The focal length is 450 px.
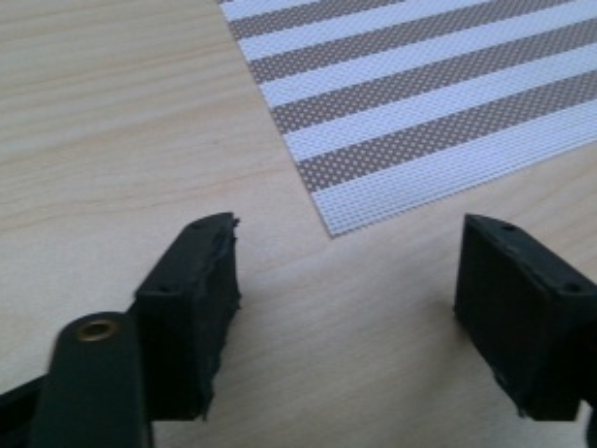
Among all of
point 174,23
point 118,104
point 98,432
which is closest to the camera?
point 98,432

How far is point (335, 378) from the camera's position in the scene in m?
0.101

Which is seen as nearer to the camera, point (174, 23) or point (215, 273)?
point (215, 273)

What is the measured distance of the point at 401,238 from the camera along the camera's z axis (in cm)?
11.9

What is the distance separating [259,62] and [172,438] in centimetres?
11.6

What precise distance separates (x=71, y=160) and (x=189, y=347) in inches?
3.49

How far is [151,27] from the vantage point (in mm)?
161

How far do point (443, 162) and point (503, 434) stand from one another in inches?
2.90

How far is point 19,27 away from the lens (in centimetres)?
16.1

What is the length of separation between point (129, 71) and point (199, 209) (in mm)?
61

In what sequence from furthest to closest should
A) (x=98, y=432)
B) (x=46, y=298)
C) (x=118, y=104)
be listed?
(x=118, y=104) > (x=46, y=298) > (x=98, y=432)

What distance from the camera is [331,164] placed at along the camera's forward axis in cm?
13.1

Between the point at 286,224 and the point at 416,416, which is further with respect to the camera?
the point at 286,224

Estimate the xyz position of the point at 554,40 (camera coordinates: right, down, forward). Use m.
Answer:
(0.093, -0.067, 0.160)

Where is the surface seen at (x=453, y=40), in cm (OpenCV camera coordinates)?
(5.6, -6.6, 15.9)

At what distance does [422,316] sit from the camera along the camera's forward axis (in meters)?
0.109

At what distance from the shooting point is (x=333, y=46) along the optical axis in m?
0.157

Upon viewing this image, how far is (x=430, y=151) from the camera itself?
13.3 centimetres

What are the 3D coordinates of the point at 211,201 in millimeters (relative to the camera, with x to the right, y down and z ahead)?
(-24, -6, 125)

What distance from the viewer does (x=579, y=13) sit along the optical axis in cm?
16.8

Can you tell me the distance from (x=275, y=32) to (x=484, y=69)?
0.242ft

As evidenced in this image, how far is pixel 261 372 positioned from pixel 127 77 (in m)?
0.106

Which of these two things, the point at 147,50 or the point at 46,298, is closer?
the point at 46,298
